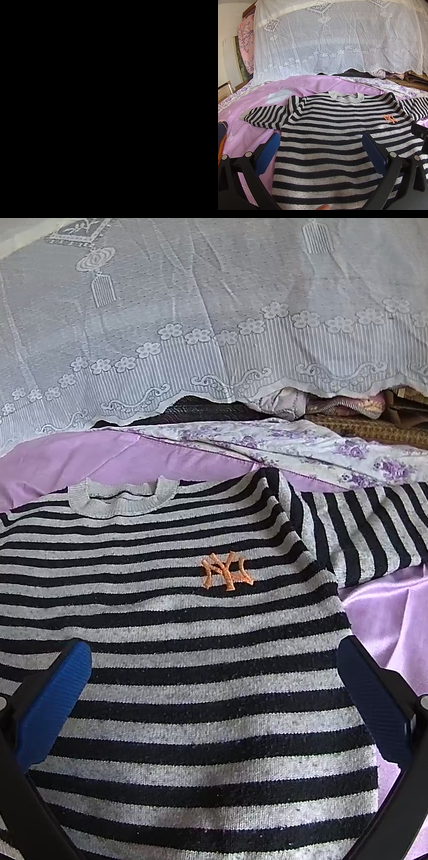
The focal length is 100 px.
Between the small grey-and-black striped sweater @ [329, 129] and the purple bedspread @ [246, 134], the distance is 27.4 cm.
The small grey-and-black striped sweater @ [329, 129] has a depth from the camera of 25.7 cm.
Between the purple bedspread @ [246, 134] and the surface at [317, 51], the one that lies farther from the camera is the surface at [317, 51].
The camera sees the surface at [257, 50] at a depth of 67.8 cm.
